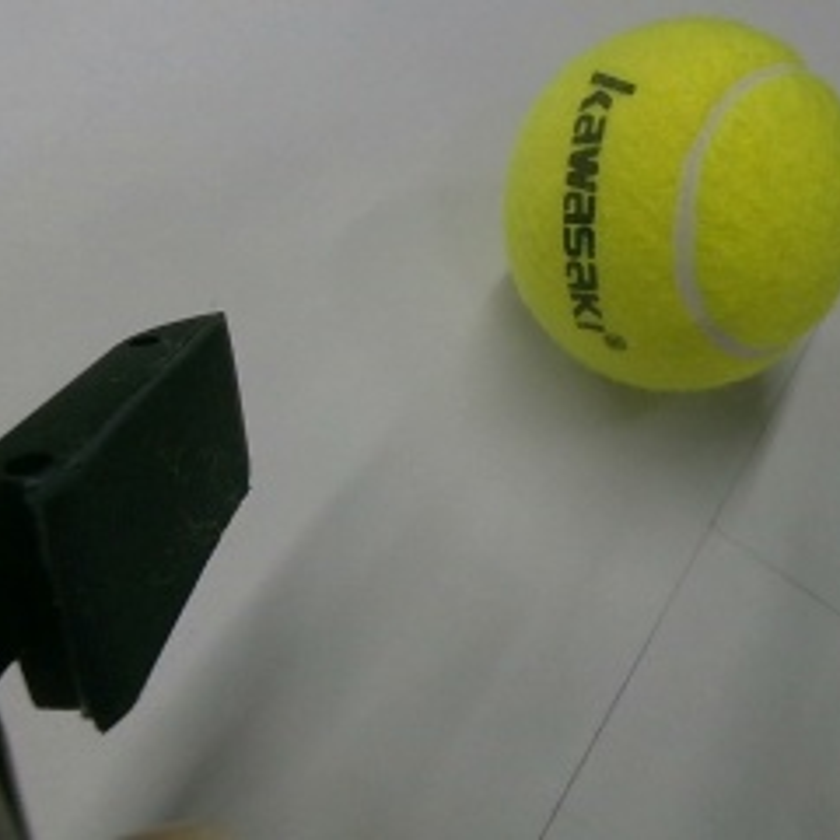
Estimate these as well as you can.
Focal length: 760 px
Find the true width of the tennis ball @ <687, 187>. 6.0 cm.
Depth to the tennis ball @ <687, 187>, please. 11.6 cm.
